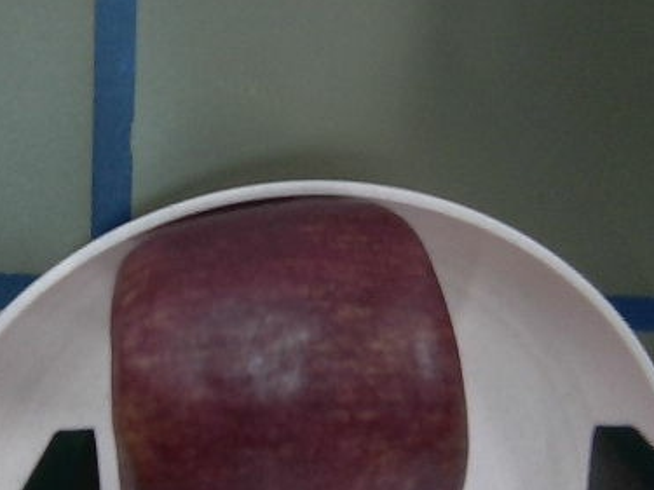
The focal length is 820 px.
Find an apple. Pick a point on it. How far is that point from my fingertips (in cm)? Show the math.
Where the fingertips would meet: at (341, 451), depth ~ 15.9 cm
Apple: at (290, 403), depth ~ 13.4 cm
Ahead = object depth - fingertip depth = 13.4 - 15.9 = -2.5 cm
Right of the fingertips ~ -1.0 cm
Down from the fingertips ~ -1.4 cm
Distance = sqrt(ahead**2 + right**2 + down**2) = sqrt((-2.5)**2 + (-1.0)**2 + (-1.4)**2) = 3.0 cm
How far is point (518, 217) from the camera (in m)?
0.213
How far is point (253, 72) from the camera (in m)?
0.199
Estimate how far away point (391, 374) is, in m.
0.137
